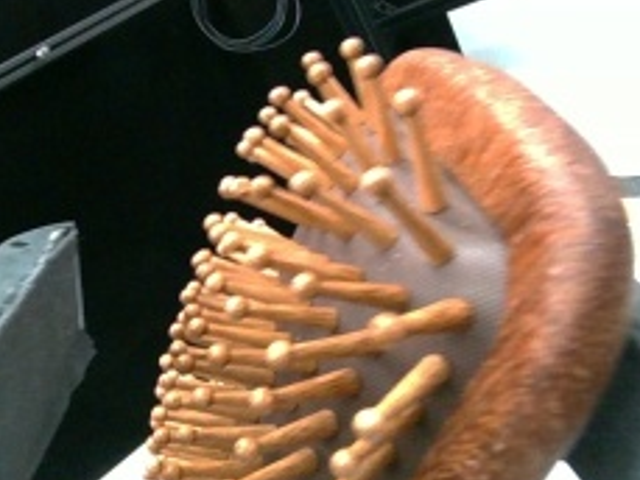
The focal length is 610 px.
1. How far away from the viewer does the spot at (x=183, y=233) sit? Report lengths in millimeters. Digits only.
1413
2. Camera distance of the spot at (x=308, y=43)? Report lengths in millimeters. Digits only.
1514
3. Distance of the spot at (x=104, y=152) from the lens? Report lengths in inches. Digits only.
50.6
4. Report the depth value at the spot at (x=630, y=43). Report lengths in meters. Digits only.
1.395
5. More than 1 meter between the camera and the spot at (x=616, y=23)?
Yes.
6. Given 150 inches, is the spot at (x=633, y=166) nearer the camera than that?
Yes.
